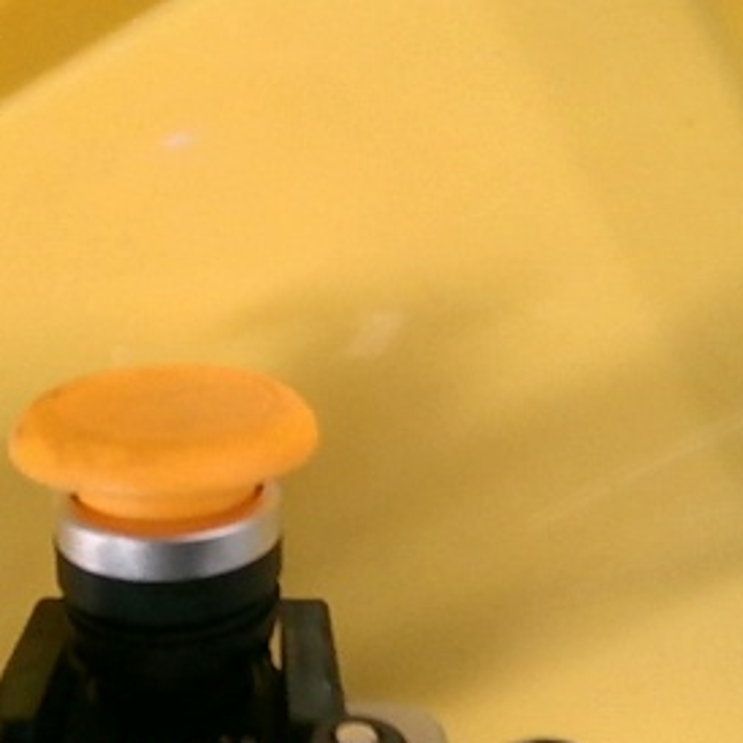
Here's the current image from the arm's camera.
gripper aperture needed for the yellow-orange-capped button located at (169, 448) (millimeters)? about 38 mm
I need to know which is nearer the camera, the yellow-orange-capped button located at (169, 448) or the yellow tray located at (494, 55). the yellow-orange-capped button
